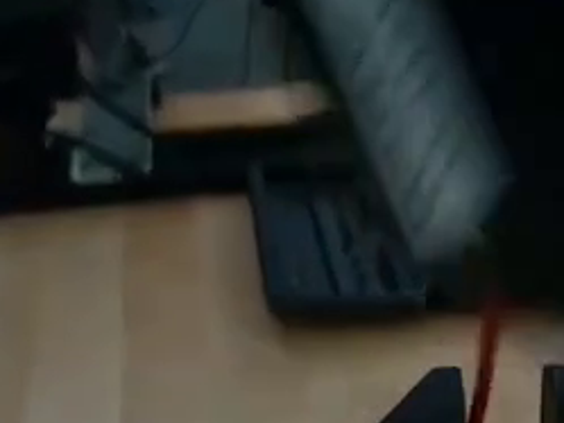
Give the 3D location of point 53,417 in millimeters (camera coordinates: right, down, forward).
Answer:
(-102, 95, 356)

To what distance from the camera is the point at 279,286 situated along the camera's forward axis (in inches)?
15.77

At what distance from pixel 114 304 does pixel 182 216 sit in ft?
0.32

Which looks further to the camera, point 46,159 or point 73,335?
point 46,159

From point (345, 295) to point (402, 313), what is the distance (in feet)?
0.11

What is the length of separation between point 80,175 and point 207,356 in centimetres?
18.5

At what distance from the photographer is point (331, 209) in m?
0.48

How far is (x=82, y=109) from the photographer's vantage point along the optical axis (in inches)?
21.64

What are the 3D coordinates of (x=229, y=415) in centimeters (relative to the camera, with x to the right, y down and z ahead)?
(-2.3, 9.6, 35.0)

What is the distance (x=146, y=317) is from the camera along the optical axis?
417 millimetres

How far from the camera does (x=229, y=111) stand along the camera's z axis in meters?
0.62

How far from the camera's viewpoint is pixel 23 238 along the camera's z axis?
490 mm

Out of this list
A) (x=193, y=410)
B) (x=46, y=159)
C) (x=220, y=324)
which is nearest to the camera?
(x=193, y=410)

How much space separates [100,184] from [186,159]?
59 mm

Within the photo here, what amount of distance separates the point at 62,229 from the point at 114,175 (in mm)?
49

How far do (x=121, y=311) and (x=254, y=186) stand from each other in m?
0.12

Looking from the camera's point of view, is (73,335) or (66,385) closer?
(66,385)

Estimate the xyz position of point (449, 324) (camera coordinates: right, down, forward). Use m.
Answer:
(0.093, 0.062, 0.394)

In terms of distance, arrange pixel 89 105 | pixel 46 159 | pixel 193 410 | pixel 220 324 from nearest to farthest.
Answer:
pixel 193 410 → pixel 220 324 → pixel 46 159 → pixel 89 105

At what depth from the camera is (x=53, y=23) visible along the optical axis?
0.46 metres

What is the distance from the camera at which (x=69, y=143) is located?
0.52 metres

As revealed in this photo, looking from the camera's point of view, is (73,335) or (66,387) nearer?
(66,387)

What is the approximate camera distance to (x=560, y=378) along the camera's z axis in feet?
0.31
